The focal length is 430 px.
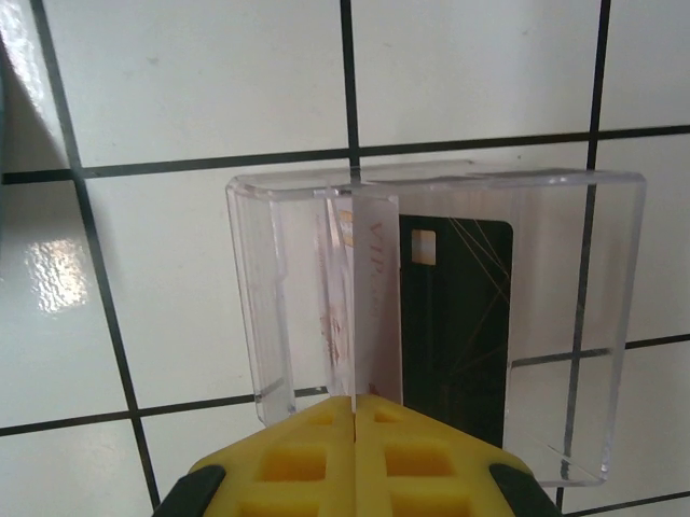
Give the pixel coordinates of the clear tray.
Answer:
(260, 312)

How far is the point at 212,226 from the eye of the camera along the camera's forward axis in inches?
6.38

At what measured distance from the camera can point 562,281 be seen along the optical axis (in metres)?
0.182

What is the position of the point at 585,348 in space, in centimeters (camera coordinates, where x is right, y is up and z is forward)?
(11.3, -4.0, 19.8)

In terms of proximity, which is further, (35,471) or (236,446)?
(35,471)

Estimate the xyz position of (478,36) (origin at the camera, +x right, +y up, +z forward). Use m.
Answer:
(0.050, 0.084, 0.157)

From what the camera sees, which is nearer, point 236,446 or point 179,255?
point 236,446

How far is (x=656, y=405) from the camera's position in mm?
217

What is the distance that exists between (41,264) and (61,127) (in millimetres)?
51

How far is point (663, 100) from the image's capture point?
17.4 cm

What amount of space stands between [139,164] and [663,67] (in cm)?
20.8

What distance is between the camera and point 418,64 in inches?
6.17

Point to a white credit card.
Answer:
(366, 303)

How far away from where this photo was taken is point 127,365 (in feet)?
0.564

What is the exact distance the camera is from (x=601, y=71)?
0.167 meters

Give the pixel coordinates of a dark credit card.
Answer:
[458,324]

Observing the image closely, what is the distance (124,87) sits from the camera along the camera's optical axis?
14.5 cm

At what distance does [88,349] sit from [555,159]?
0.204 metres

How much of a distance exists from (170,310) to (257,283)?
1.46 inches
